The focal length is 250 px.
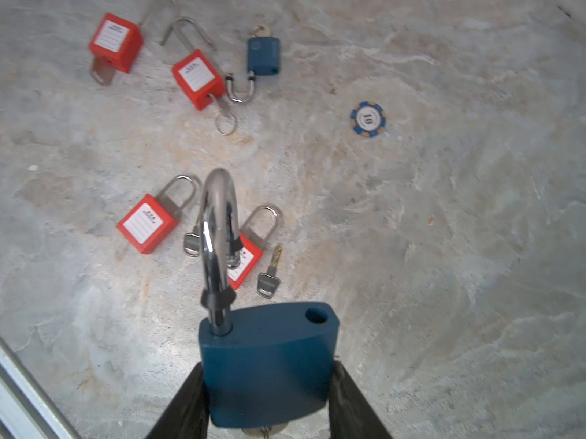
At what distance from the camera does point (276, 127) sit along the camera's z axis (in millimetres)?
290

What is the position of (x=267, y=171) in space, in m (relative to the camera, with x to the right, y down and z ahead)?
(-0.031, -0.049, 0.279)

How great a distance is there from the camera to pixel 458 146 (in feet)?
1.038

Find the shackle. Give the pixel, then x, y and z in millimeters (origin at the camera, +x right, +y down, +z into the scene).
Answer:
[218, 228], at (-21, 3, 65)

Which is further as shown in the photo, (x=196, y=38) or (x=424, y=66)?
(x=424, y=66)

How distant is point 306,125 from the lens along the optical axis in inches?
11.63

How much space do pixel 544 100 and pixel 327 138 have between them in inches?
10.28

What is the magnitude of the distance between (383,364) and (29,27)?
21.22 inches

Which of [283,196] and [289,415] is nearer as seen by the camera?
[289,415]

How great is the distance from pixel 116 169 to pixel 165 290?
13.8 cm

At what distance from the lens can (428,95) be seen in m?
0.323

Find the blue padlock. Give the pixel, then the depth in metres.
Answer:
(267, 352), 0.069 metres

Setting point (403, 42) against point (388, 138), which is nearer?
point (388, 138)

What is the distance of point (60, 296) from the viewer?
0.738ft

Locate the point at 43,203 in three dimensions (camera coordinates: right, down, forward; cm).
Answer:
(-27.3, -1.8, 23.8)

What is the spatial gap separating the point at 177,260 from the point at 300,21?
30.3 cm

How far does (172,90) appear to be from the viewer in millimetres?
280

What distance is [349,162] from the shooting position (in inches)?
11.60

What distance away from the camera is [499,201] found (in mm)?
311
